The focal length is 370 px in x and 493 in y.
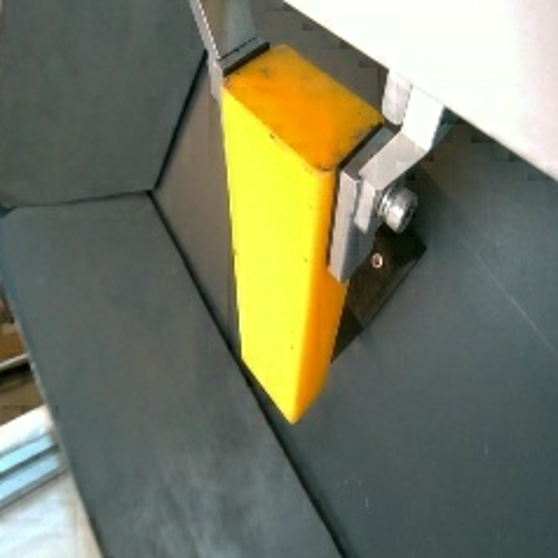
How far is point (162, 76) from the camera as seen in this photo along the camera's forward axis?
1.392ft

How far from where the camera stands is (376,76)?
0.307 meters

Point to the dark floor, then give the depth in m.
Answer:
(148, 420), 0.424 m

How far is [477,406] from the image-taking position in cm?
29.1

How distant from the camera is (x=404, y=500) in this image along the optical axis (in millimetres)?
338

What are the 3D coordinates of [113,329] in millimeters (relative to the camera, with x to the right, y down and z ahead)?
(-207, 47, 456)

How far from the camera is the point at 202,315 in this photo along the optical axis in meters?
0.455

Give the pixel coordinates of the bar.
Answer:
[289,233]

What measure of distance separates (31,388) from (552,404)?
9.214 ft

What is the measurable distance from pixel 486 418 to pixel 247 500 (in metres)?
0.245

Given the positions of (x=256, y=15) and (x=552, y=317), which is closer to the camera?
(x=552, y=317)

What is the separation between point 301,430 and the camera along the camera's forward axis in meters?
0.402

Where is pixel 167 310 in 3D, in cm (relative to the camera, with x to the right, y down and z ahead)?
(-14.0, 3.0, 46.0)

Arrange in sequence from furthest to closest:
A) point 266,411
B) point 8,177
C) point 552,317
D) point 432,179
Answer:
point 8,177 → point 266,411 → point 432,179 → point 552,317

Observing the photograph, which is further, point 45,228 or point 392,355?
point 45,228

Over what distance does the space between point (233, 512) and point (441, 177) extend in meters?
0.323

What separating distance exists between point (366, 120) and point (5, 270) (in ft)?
1.775

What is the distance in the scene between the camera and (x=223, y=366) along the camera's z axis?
434mm

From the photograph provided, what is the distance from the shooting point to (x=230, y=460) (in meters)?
0.407
